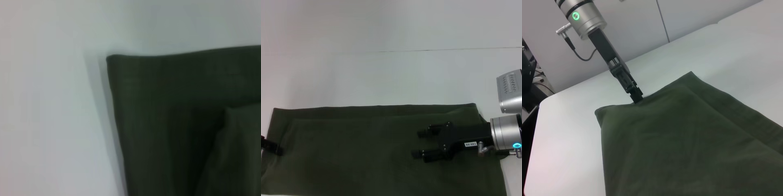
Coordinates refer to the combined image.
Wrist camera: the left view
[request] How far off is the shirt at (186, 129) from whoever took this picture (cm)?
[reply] 22.1 cm
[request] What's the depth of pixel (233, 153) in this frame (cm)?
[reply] 21.6 cm
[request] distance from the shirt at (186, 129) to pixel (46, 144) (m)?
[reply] 0.095 m
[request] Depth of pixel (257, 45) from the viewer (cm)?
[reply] 26.1 cm
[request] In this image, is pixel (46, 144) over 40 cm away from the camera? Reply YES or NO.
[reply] NO
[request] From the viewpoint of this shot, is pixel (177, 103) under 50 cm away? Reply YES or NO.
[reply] YES
